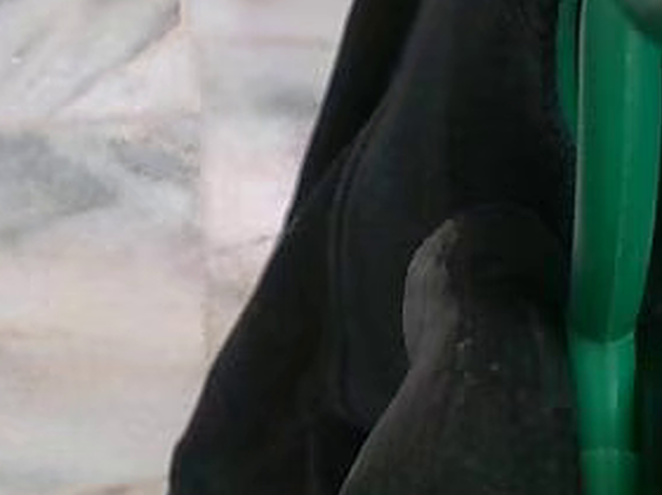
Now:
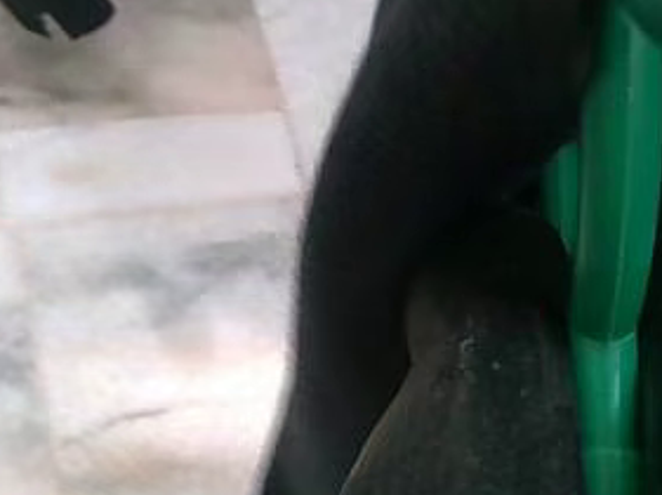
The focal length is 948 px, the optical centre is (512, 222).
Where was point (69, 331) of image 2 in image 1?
[236, 146]
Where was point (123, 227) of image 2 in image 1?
[298, 56]
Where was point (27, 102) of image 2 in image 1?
out of view
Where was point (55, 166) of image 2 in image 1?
out of view
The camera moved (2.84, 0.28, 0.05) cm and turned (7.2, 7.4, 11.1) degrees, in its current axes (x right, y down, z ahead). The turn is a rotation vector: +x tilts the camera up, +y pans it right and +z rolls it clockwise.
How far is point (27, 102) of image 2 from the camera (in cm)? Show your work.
Same point in image 1: out of view, so can't triangulate
Estimated depth ≈ 100.1 cm
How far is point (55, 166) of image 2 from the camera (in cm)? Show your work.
Same point in image 1: out of view, so can't triangulate
Estimated depth ≈ 96.2 cm
